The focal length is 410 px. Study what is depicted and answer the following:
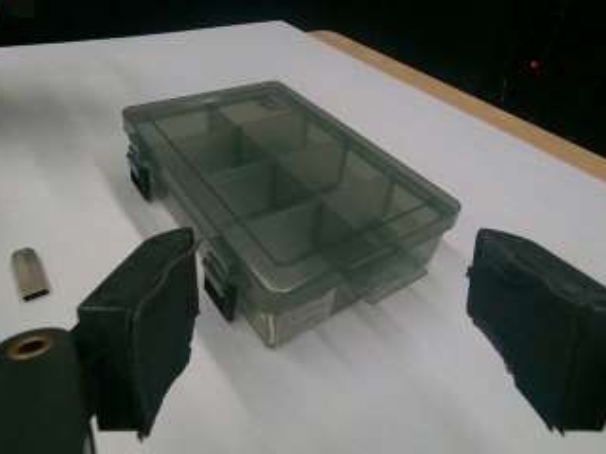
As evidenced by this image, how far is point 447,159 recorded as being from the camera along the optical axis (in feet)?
1.220

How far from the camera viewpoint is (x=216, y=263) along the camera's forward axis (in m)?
0.202

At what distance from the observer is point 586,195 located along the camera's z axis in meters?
0.349

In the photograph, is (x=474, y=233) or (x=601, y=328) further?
(x=474, y=233)

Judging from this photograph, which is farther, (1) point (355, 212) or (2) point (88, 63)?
(2) point (88, 63)

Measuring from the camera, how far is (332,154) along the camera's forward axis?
0.295 m

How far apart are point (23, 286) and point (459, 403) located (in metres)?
0.229

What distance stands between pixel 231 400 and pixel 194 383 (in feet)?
0.064

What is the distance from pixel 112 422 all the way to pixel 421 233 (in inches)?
7.38

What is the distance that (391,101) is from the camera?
459mm

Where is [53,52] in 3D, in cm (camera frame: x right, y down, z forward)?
(-28.4, -20.0, 46.2)

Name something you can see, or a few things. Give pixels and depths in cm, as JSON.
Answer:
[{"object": "box", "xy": [277, 178], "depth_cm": 26.7}]

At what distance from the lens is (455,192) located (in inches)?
13.20

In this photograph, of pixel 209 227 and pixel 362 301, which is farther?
pixel 362 301

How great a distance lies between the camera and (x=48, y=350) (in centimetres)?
6.0

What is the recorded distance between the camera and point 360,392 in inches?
7.67

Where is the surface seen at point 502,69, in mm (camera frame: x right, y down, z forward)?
(704, -557, 1449)

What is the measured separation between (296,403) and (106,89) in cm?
36.4
